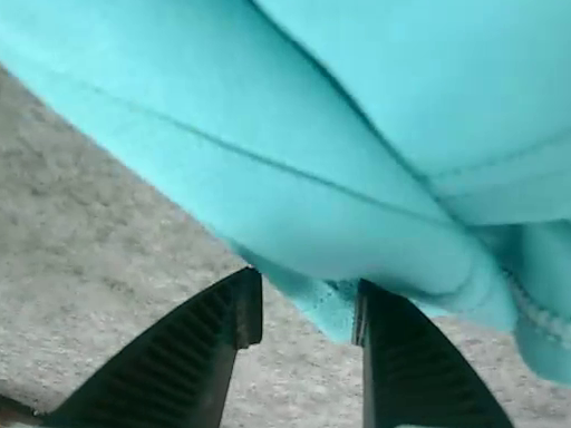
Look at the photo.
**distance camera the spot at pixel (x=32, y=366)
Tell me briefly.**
Depth: 203 mm.

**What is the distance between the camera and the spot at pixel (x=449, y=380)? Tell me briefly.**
Roughly 90 mm.

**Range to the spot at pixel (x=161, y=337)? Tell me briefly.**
Maybe 102 mm.

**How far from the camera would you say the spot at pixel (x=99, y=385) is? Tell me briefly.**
Maybe 88 mm.

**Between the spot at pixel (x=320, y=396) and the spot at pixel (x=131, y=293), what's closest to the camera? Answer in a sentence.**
The spot at pixel (x=131, y=293) is closer.

